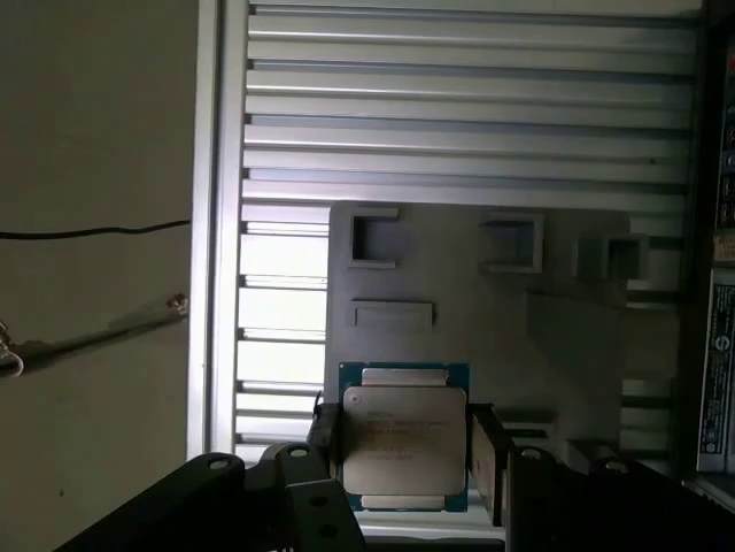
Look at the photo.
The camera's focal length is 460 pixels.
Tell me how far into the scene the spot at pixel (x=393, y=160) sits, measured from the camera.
In camera coordinates, the spot at pixel (x=393, y=160) has a depth of 33.2 centimetres.

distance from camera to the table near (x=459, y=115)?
The estimated depth of the table near (x=459, y=115) from the camera is 33.0 centimetres.

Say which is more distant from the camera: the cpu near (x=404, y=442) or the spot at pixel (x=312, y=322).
Of the two, the cpu near (x=404, y=442) and the spot at pixel (x=312, y=322), the farther is the spot at pixel (x=312, y=322).

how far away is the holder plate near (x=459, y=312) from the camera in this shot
From where the picture was taken, the holder plate near (x=459, y=312) is about 32.8 centimetres away.

